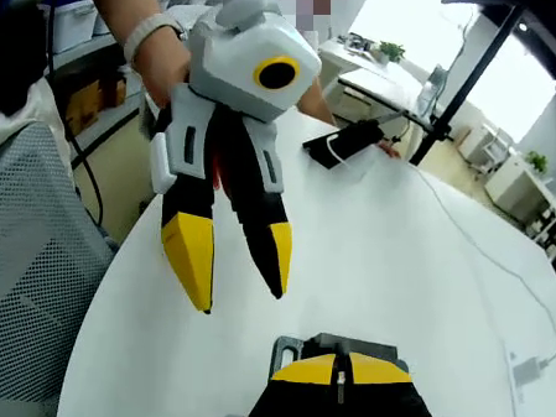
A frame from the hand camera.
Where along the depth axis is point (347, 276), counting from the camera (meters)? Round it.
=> about 0.30 m
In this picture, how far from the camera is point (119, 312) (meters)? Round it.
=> about 0.20 m
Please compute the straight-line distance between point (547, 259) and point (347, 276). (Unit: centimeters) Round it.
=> about 98 cm
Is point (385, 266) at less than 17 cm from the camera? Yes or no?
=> no
